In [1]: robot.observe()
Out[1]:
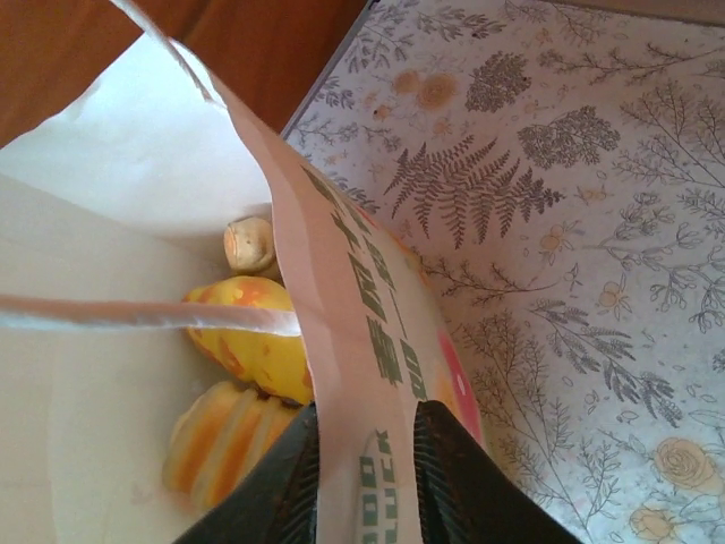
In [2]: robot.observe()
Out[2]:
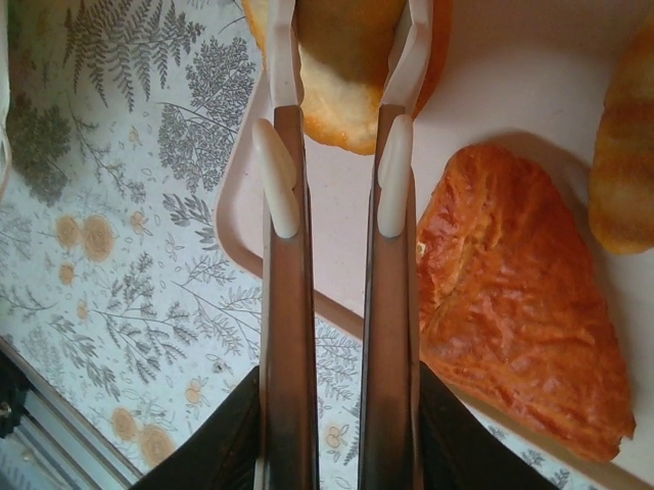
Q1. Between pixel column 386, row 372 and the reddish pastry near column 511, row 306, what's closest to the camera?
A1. pixel column 386, row 372

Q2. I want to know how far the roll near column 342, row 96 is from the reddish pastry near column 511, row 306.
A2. about 106 mm

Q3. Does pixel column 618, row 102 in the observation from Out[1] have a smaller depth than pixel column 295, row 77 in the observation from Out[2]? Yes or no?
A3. no

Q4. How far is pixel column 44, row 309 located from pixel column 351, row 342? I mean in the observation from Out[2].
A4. about 312 mm

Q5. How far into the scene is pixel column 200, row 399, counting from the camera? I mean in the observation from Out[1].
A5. about 230 mm

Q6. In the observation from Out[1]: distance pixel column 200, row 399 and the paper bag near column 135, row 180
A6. about 116 mm

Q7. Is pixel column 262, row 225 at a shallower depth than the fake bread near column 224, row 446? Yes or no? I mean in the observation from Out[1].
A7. no

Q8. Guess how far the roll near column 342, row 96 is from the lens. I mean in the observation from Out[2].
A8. about 157 mm

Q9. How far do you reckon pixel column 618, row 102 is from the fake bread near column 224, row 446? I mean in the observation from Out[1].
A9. about 356 mm

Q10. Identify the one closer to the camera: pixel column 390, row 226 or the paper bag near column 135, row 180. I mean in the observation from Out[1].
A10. the paper bag near column 135, row 180

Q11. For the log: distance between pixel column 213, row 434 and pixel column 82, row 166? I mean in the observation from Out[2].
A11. about 349 mm

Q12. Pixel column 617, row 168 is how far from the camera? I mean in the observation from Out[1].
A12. about 317 mm

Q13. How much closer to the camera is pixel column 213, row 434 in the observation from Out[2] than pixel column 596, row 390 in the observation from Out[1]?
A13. 221 mm

